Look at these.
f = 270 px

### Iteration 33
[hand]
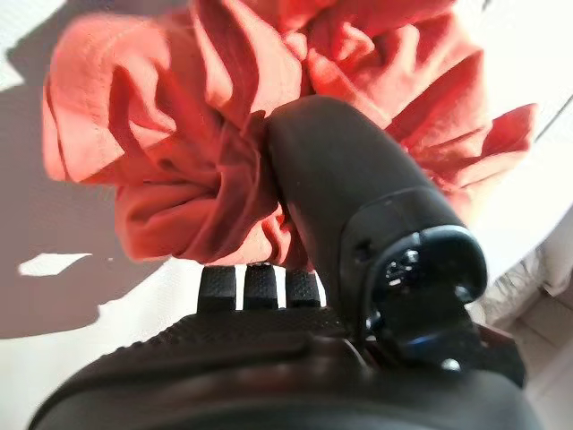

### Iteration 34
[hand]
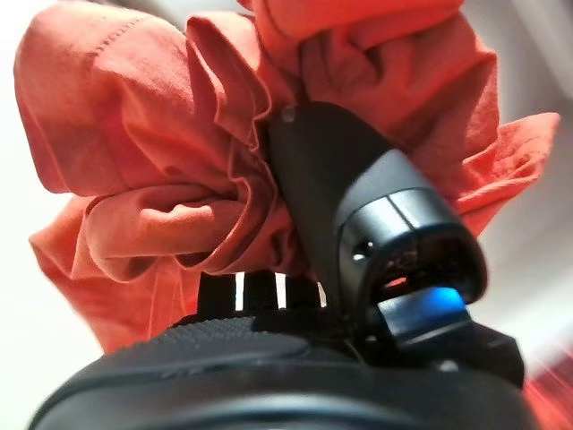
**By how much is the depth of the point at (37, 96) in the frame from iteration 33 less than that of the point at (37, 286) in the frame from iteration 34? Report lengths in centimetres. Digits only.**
16.3

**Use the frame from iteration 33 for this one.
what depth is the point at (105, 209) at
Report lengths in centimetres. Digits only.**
24.7

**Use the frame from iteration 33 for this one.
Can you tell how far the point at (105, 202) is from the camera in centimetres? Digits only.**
24.3

